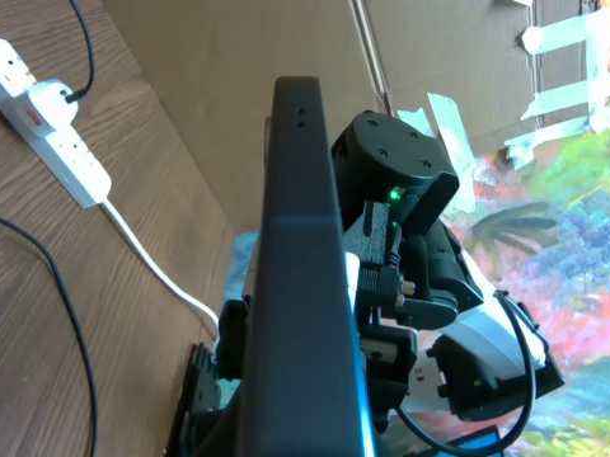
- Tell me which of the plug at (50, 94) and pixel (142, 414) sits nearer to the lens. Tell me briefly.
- The plug at (50, 94) is closest.
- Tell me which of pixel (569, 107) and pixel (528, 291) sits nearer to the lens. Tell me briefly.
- Pixel (569, 107) is closest.
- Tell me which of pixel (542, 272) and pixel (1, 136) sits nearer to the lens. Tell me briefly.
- Pixel (1, 136) is closest.
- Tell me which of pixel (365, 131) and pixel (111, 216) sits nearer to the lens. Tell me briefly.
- Pixel (365, 131) is closest.
